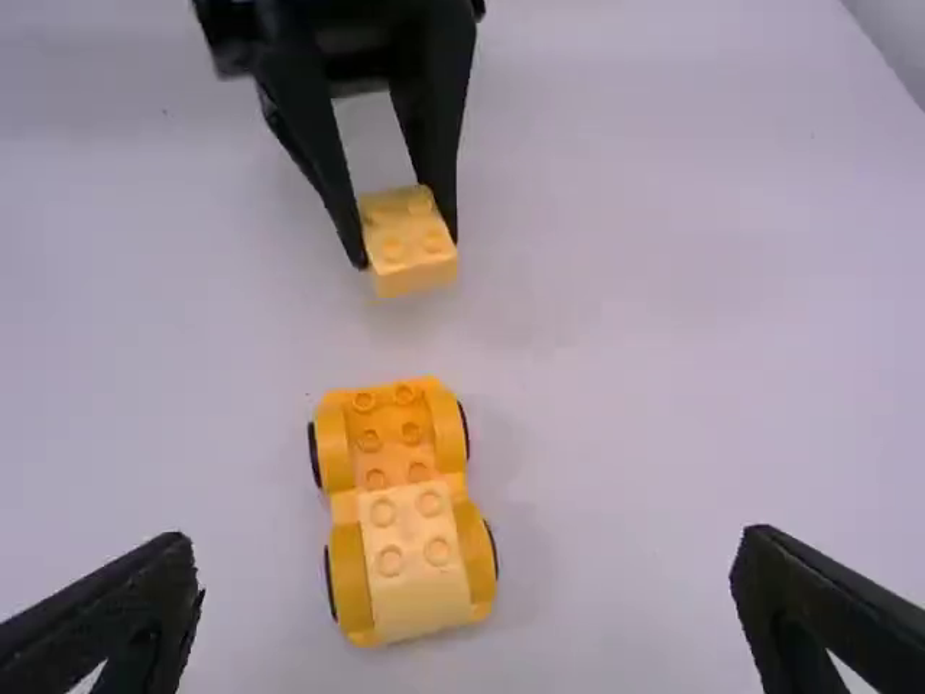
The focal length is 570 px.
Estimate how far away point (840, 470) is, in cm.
26.5
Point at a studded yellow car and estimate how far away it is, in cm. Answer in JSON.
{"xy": [409, 555], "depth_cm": 18.6}
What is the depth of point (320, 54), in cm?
18.9
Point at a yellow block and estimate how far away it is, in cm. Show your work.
Position in the image: (406, 232)
Opposite edges: (365, 249), (449, 231)
Apparent span = sqrt((449 - 365)**2 + (249 - 231)**2) = 86 px
True span ~ 3.2 cm
Distance = focal length * true span / apparent span = 570 * 3.2 / 86 = 21.2 cm
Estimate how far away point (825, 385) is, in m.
0.286
